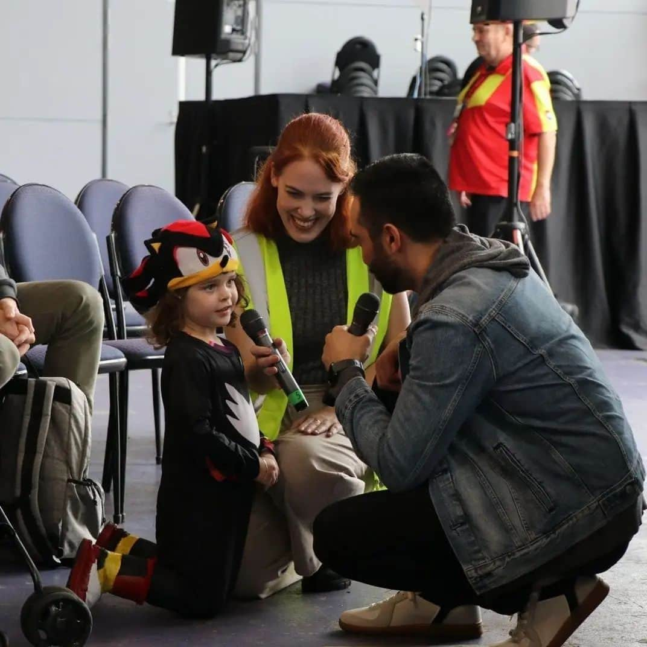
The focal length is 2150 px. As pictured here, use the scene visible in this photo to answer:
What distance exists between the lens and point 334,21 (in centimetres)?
1552

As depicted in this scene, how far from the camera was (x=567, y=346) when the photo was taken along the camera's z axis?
11.3 feet

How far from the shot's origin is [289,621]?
4210 mm

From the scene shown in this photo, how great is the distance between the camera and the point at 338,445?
15.0 ft

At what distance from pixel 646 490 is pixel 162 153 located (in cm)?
947

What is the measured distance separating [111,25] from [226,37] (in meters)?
2.30

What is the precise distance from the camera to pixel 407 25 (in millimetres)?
15681

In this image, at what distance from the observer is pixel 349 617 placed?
4099 mm

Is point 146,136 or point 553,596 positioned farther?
point 146,136

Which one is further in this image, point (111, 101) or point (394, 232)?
point (111, 101)

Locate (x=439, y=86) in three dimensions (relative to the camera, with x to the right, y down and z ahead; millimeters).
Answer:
(767, -1563, 14156)

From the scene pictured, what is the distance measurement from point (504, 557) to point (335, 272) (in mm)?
1500

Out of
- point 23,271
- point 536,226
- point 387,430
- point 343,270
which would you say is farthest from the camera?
point 536,226

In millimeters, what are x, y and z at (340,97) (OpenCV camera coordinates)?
(85, -1162, 11027)

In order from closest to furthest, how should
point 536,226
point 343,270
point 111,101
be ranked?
point 343,270, point 536,226, point 111,101

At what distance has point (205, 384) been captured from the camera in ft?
13.6

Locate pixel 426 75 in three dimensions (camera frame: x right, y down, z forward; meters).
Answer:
(0.64, -1.54, 13.37)

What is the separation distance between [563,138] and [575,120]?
0.40ft

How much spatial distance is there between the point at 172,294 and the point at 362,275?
26.1 inches

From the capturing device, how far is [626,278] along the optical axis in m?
11.3

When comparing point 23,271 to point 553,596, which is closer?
point 553,596

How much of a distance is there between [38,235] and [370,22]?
980 centimetres

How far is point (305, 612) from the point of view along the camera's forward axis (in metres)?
4.31
